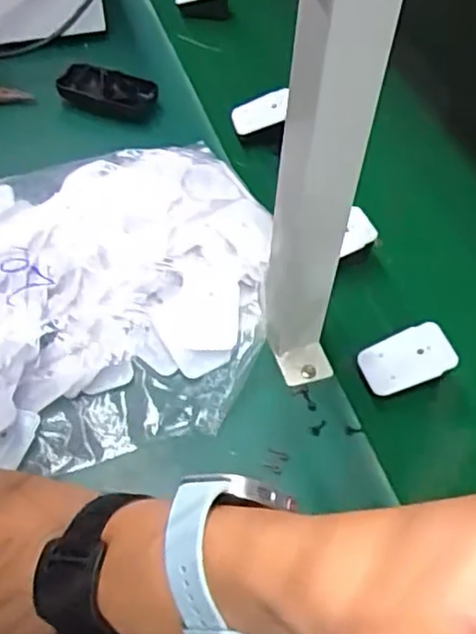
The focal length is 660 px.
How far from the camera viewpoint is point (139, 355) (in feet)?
1.734

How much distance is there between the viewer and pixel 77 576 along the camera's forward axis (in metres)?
0.283

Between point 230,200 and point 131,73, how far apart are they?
297mm

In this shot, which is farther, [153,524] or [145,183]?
[145,183]

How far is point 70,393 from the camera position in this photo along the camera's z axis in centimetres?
50.8

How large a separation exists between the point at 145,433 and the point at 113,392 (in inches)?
1.82

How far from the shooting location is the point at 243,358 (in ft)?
1.677

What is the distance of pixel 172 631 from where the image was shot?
278 millimetres

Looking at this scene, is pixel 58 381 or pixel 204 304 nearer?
pixel 58 381

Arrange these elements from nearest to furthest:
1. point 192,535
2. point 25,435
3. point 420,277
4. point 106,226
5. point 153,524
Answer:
point 192,535 < point 153,524 < point 25,435 < point 106,226 < point 420,277

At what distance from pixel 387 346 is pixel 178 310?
0.583 feet

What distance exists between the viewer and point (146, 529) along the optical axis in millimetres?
286

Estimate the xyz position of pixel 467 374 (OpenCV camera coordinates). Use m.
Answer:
(0.199, 0.050, 0.576)

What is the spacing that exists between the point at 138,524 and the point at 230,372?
22.8 cm

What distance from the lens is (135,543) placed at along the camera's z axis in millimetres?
285

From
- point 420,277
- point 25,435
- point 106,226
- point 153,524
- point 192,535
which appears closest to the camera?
point 192,535

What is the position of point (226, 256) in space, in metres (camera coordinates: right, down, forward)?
(-0.010, -0.051, 0.552)

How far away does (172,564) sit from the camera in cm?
25.5

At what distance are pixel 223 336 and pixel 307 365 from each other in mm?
77

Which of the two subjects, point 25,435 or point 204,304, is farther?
point 204,304

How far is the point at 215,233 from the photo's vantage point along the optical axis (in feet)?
1.840

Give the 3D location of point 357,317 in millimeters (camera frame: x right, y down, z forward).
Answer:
(106, 0, 587)

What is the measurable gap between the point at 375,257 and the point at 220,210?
15.3 cm
